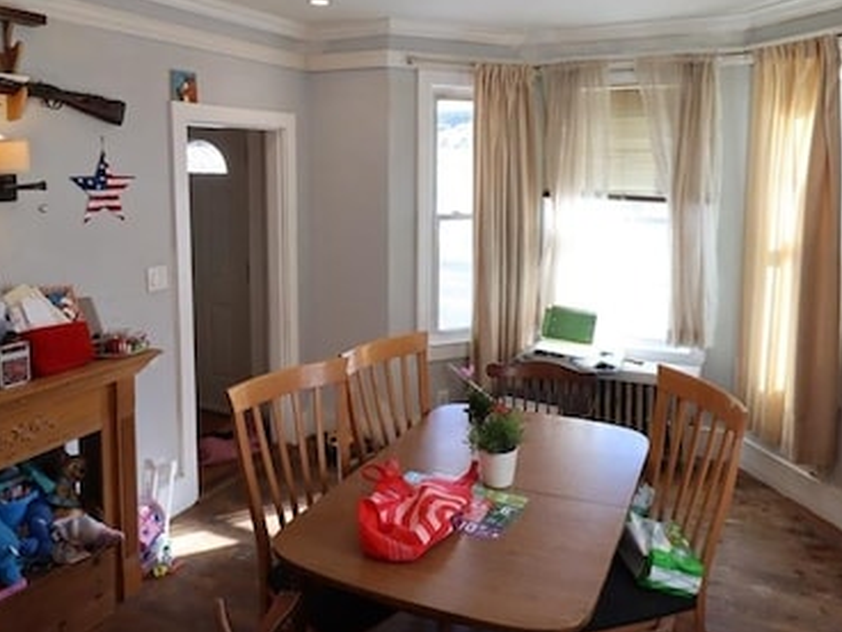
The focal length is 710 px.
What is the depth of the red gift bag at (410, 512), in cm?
177.4
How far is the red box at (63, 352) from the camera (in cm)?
250.2
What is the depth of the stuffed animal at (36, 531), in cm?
248.2
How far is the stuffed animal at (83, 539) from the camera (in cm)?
259.1
